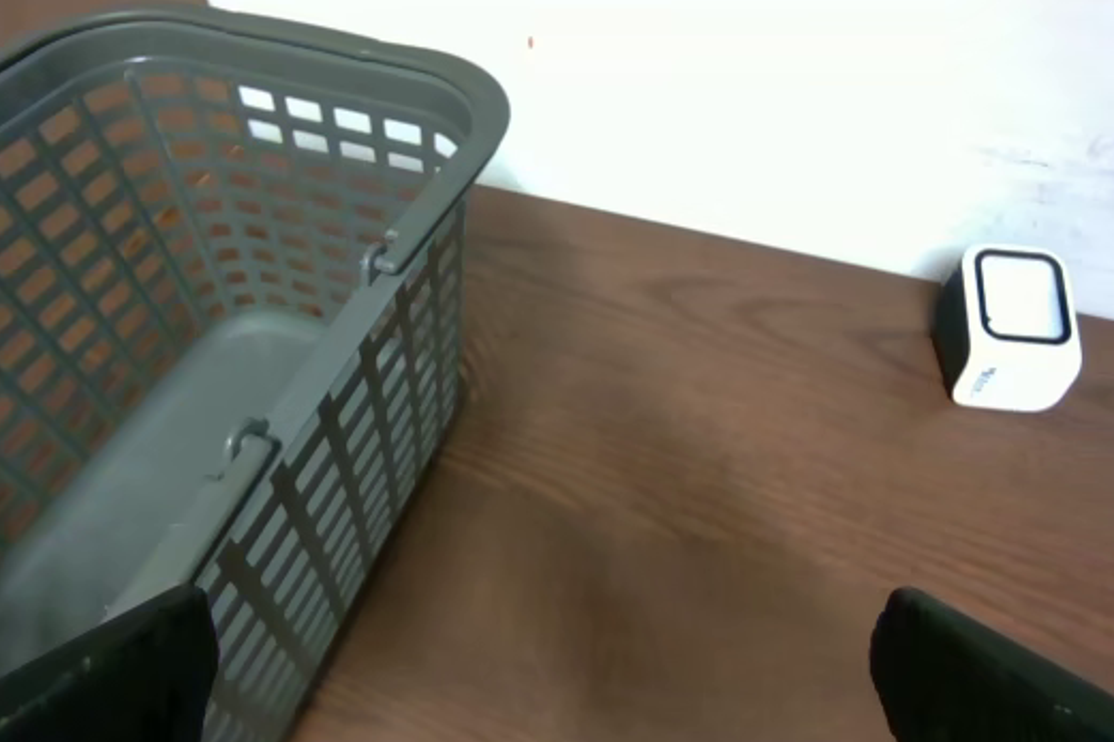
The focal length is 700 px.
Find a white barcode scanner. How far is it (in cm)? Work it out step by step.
Pixel: (1008, 338)
Endpoints: (1007, 246), (1007, 409)
Span in pixels = 409 - 246 = 163 px
Real span ≈ 13.7 cm
Depth = focal length × real span / span in pixels = 700 × 13.7 / 163 = 58.8 cm
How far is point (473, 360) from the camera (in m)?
0.616
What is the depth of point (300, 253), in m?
0.531
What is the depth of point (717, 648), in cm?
46.5
